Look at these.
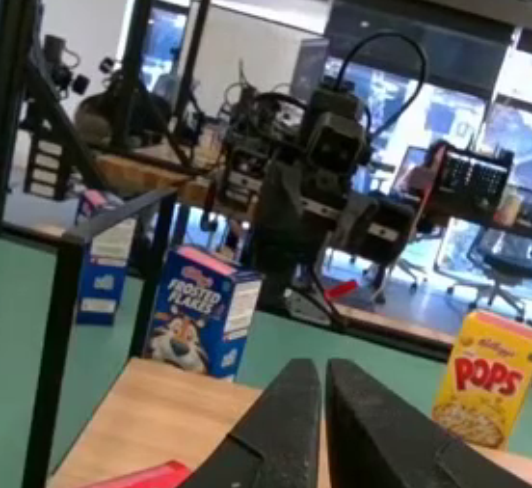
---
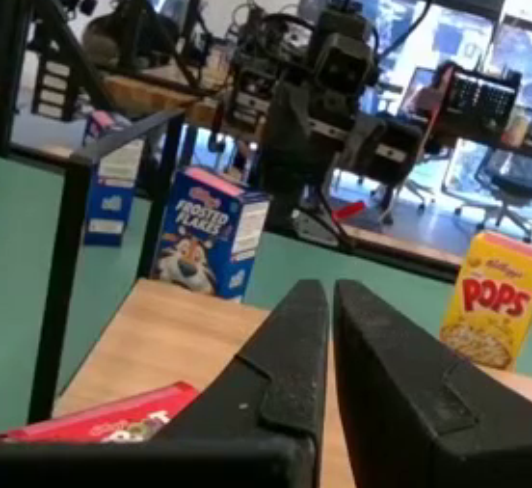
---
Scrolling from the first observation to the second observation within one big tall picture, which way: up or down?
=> down
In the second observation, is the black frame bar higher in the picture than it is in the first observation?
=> yes
